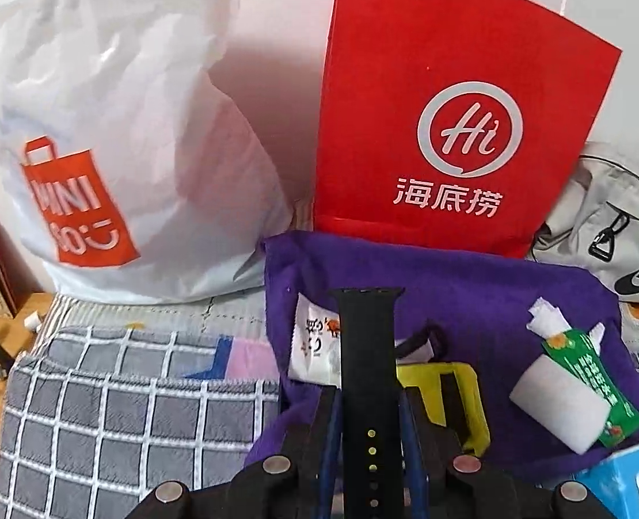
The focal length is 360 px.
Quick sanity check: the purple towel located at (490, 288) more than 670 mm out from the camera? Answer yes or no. no
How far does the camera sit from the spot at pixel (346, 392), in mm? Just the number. 115
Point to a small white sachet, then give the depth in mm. (312, 340), 250 mm
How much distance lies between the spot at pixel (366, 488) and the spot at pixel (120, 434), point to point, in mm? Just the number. 210
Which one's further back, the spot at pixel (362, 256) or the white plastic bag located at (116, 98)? spot at pixel (362, 256)
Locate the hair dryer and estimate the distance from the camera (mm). not visible
